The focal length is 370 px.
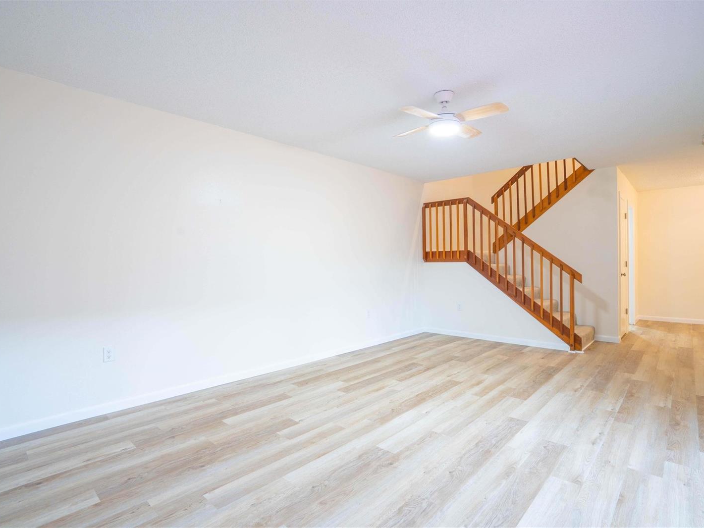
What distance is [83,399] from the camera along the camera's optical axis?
112 inches

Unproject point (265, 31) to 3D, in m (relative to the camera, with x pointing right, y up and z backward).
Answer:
(-0.49, 1.32, -2.10)

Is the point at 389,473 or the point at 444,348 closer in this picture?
the point at 389,473

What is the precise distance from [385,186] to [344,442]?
392 cm

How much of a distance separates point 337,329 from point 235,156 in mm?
2417

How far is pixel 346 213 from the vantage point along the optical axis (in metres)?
4.92

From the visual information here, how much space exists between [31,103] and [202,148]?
1203mm

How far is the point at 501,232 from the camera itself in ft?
21.3

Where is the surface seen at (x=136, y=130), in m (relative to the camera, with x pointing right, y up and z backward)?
(-1.79, 1.12, -3.11)

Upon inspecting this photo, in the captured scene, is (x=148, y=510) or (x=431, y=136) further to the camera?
(x=431, y=136)

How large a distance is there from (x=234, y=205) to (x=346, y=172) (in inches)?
68.6

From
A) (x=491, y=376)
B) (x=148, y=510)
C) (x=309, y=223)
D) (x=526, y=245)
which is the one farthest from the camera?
(x=526, y=245)

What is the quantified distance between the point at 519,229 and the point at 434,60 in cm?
454

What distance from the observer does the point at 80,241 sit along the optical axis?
112 inches

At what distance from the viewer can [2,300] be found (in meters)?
2.54

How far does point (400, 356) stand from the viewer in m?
4.62

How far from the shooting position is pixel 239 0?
6.07ft

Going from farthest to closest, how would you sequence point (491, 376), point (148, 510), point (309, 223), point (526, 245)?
point (526, 245)
point (309, 223)
point (491, 376)
point (148, 510)

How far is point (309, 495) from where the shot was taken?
1.88 meters

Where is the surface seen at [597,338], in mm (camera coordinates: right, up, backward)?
(3634, -1100, -5399)

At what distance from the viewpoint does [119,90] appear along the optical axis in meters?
2.84

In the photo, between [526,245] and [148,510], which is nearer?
[148,510]

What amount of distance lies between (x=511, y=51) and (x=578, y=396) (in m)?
2.78
